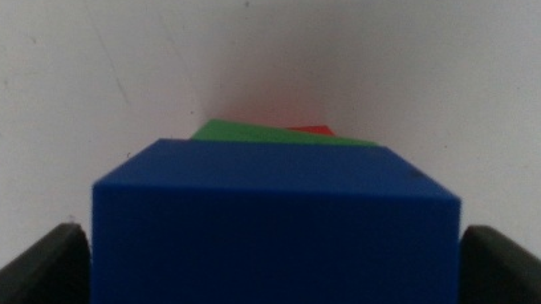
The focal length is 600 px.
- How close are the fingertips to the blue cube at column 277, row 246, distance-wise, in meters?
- Around 0.016 meters, I'd say.
